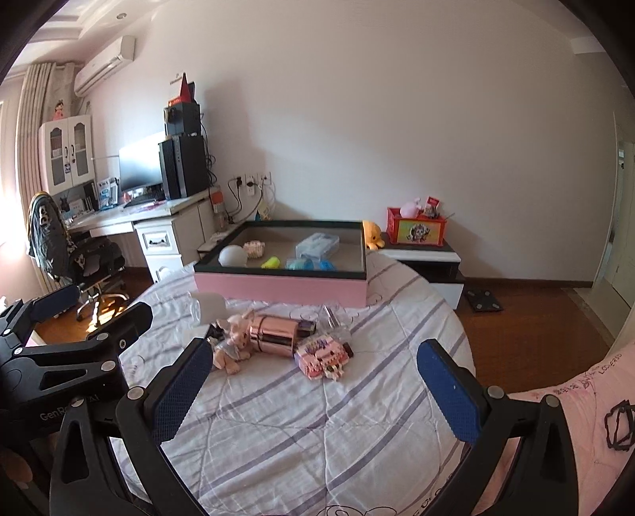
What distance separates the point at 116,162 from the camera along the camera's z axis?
146.5 centimetres

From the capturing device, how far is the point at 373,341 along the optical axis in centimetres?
29.3

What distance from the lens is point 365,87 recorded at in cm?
112.0

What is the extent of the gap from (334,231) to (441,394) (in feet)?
1.606

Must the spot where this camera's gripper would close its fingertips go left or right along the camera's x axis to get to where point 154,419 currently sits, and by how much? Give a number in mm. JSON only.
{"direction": "left", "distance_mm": 51}

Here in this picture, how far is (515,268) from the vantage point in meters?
1.495

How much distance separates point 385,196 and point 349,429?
143.9 cm

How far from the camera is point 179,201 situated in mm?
1158

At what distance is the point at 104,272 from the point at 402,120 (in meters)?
2.275

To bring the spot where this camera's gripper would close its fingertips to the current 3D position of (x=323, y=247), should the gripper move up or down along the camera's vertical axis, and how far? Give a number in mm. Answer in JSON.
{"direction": "up", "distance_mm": 84}

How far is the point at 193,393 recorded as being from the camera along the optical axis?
0.273 ft

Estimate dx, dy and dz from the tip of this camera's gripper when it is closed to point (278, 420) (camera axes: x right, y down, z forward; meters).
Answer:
(-0.034, 0.106, 0.072)

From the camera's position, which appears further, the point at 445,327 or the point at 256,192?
the point at 256,192

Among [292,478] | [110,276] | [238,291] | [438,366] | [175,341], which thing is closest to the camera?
[438,366]

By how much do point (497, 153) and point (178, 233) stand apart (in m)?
2.025

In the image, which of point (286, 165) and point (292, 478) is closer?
point (292, 478)

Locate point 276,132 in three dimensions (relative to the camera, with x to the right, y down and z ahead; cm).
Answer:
(-22.1, -84.8, 130.9)

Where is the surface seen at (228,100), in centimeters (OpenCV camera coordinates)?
(-54.7, -110.1, 122.1)

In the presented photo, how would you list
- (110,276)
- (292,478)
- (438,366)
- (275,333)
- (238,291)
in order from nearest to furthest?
(438,366) < (292,478) < (275,333) < (238,291) < (110,276)

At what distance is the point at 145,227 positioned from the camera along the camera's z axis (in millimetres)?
1087

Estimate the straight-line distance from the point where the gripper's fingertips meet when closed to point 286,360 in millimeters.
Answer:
163

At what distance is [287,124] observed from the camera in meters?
1.280

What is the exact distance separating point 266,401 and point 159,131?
1.950 m

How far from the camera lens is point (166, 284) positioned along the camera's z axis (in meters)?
0.425

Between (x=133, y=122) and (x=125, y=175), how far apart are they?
486 mm

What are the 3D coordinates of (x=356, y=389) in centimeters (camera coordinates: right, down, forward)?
(4.5, 12.2, 23.2)
